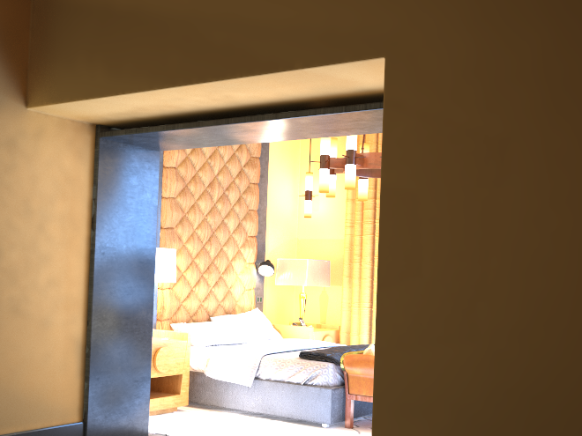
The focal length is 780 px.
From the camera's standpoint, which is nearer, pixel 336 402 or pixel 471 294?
pixel 471 294

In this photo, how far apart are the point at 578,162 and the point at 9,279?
3.38m

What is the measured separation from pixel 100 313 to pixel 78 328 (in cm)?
19

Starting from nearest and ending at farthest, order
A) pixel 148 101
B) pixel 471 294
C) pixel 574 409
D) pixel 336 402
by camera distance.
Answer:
pixel 574 409 → pixel 471 294 → pixel 148 101 → pixel 336 402

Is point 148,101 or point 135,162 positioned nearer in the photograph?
point 148,101

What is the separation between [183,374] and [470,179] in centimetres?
422

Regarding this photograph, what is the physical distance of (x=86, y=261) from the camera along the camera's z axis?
526 centimetres

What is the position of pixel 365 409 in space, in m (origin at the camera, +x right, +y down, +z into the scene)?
(0.64, 1.64, 6.62)

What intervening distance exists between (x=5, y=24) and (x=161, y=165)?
284cm

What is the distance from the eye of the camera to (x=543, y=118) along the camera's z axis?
306 cm

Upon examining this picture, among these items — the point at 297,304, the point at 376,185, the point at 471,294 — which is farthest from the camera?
the point at 297,304

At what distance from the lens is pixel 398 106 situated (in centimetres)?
343

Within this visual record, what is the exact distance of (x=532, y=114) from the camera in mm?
3091

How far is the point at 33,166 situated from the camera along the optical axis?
4.92 m

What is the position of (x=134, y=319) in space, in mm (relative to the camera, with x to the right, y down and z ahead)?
(-1115, 723, 5550)

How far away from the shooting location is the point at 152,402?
6449mm

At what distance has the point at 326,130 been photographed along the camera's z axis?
4759 mm

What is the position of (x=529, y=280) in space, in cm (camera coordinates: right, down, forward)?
(93, 24, 303)

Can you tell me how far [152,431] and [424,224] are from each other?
3.42 meters

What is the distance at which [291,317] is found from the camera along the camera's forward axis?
937 centimetres

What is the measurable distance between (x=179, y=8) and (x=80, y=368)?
8.09 feet

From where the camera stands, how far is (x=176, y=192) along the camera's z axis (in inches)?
300

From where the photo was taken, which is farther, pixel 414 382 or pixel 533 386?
pixel 414 382
